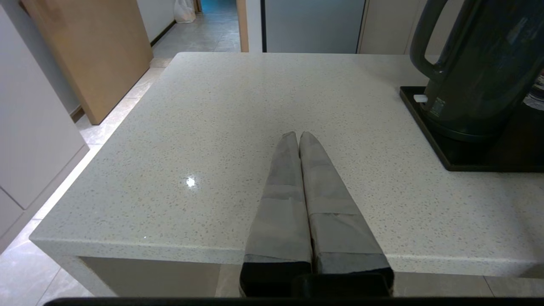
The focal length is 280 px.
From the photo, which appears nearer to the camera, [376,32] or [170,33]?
[376,32]

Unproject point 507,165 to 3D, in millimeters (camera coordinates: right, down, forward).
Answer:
(357, 14, 414)

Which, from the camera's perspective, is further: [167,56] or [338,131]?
[167,56]

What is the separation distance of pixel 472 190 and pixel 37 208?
204.5 cm

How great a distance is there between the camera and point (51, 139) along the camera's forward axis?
1.620m

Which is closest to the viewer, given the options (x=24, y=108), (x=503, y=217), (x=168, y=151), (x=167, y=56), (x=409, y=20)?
(x=503, y=217)

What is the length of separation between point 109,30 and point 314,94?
237.3 cm

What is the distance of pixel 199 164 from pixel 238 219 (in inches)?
4.98

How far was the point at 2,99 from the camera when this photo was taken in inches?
52.21

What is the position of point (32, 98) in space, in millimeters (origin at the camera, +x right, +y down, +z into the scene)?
(-1300, -316, 1476)

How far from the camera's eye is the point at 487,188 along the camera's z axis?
396mm

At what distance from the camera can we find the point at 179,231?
0.351 meters

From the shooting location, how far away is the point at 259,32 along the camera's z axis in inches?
72.24

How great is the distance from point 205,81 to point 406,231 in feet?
1.725

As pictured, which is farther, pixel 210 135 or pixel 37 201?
pixel 37 201

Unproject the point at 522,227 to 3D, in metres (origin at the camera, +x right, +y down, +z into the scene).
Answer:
(0.320, 0.090, 0.349)

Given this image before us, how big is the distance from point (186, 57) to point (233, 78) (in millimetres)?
192

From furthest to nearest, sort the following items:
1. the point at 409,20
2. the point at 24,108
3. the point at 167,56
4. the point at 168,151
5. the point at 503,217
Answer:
the point at 167,56 > the point at 409,20 > the point at 24,108 > the point at 168,151 > the point at 503,217

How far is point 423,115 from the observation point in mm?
506

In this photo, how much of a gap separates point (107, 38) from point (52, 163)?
1.165 m

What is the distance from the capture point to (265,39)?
1.849m

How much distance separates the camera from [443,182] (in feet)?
1.331

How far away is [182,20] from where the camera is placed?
4.271 meters
